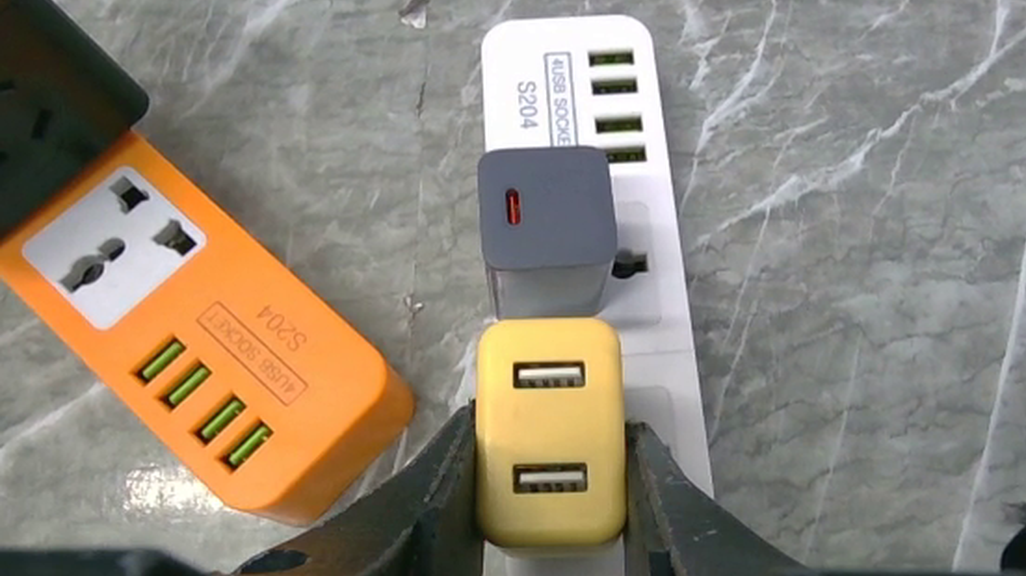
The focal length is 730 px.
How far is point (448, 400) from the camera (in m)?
0.203
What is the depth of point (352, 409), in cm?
17.1
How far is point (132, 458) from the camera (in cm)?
19.6
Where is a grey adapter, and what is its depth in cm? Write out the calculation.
Location: (547, 207)
Endpoints: (482, 235), (616, 229)
Size in the image = sqrt((616 - 482)^2 + (235 - 229)^2) = 134 px
True size ≈ 2.7 cm
Depth = focal length * true size / size in the image = 730 * 2.7 / 134 = 14.7 cm
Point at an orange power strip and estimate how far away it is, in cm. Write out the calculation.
Location: (220, 350)
Endpoints: (63, 190), (352, 479)
Size in the image = sqrt((352 - 63)^2 + (479 - 190)^2) = 409 px
True size ≈ 10.5 cm
Depth = focal length * true size / size in the image = 730 * 10.5 / 409 = 18.7 cm
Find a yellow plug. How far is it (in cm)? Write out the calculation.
Location: (551, 491)
Endpoints: (548, 318), (553, 550)
Size in the image = sqrt((553 - 548)^2 + (550 - 318)^2) = 232 px
True size ≈ 4.0 cm
Depth = focal length * true size / size in the image = 730 * 4.0 / 232 = 12.6 cm
